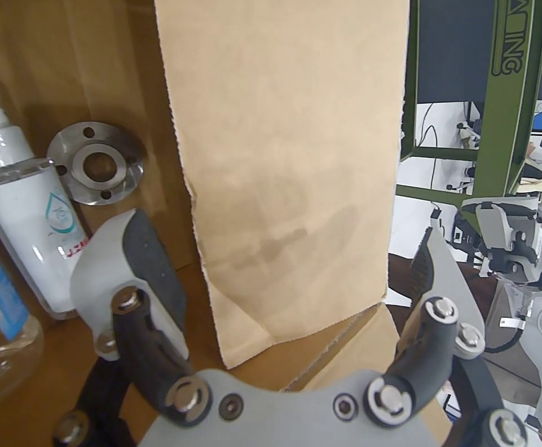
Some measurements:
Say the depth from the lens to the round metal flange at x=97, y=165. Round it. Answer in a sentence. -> Along the camera's viewing axis, the round metal flange at x=97, y=165 is 18 cm out.
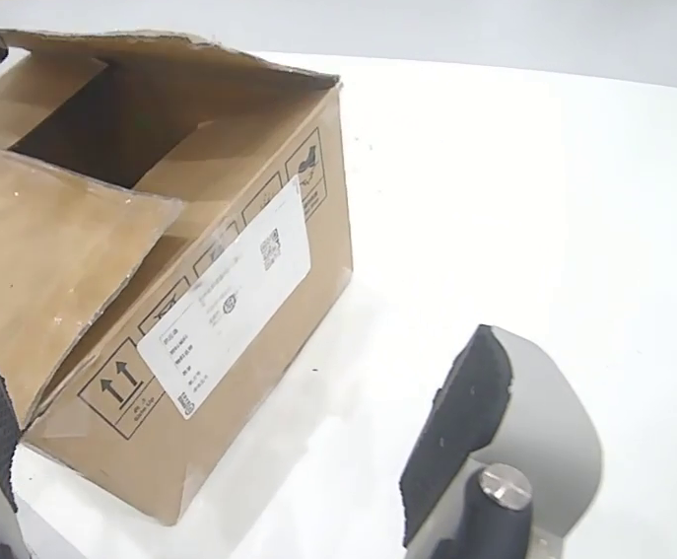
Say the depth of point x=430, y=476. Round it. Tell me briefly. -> Along the camera's viewing axis, point x=430, y=476 is 10 cm out.
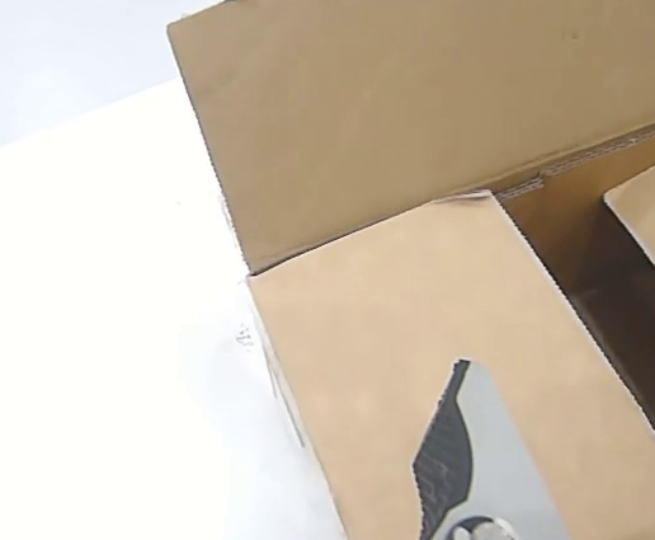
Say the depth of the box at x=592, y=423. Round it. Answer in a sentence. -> Along the camera's viewing axis, the box at x=592, y=423 is 26 cm out.
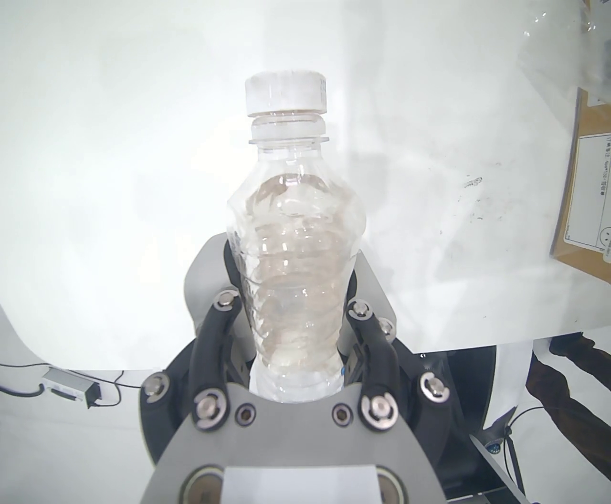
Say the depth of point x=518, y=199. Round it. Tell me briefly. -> Along the camera's viewing axis, point x=518, y=199 is 16 cm out.
